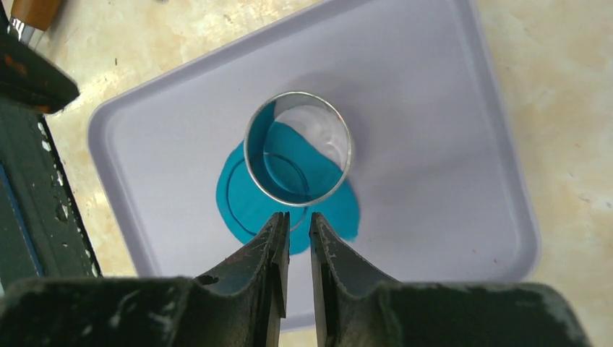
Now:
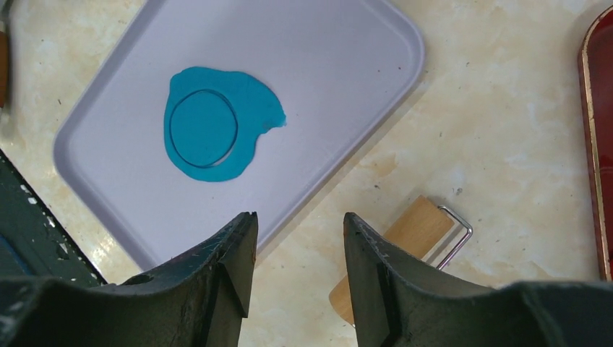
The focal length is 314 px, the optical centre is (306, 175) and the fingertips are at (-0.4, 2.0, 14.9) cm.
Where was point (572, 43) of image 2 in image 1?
out of view
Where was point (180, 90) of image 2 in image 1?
[260, 141]
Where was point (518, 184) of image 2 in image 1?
out of view
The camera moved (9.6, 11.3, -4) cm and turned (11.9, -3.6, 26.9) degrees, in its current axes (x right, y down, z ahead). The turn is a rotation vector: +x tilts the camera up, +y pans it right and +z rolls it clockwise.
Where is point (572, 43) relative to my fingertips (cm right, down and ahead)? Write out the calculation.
Same point in image 1: out of view, so can't triangulate
Depth ≈ 21.0 cm
Right of the camera ≈ 18.0 cm
Down from the camera ≈ -9.0 cm
From the fingertips = (right, down, depth) − fingertips = (18.0, -9.0, 21.0) − (-0.4, 2.0, 14.9) = (18.4, -11.0, 6.1) cm
Is that point where the fingertips would close? no
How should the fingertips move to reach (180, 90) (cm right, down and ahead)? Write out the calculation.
Same point in image 1: (260, 141)
Lens distortion: small
Corrected for the turn = (260, 141) rotated by (-11.9, 3.6, -26.9) degrees = (284, 224)
Shift in y = 224 − 90 = 134 px
Pixels from centre = 224 − 175 = 49 px
Depth = (focal length × move down − pixels from centre × move ahead) / shift = (314 × 11.3 − 49 × (-4)) / 134 = (3548.2 − (-196)) / 134 = 3744.2 / 134 = 27.9 cm
Right of the camera ≈ -11.4 cm
Down from the camera ≈ -7.7 cm
From the fingertips = (right, down, depth) − fingertips = (-11.4, -7.7, 27.9) − (-0.4, 2.0, 14.9) = (-11.0, -9.7, 13.0) cm
Is that point where the fingertips would close? no
